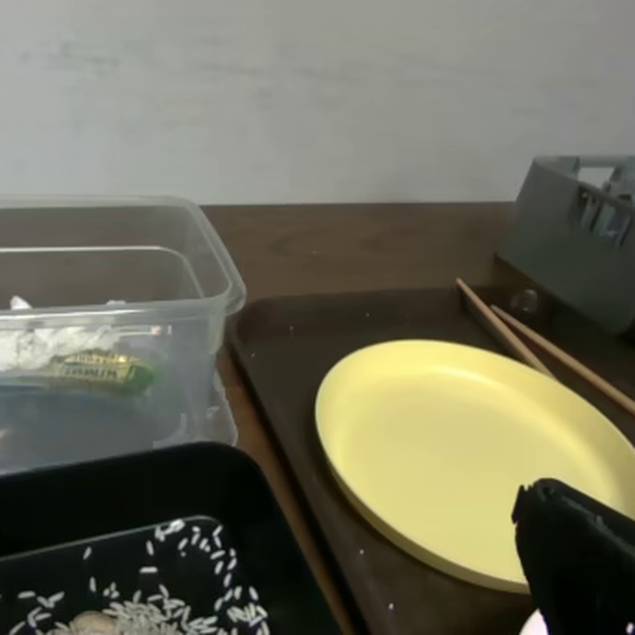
I'm aiming for the pale-yellow plate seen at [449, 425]: left or right from here?
a. right b. left
=> a. right
Determine the axial distance between the fingertips and the pale-yellow plate.
a. 1990 millimeters b. 966 millimeters c. 228 millimeters d. 469 millimeters
=> c. 228 millimeters
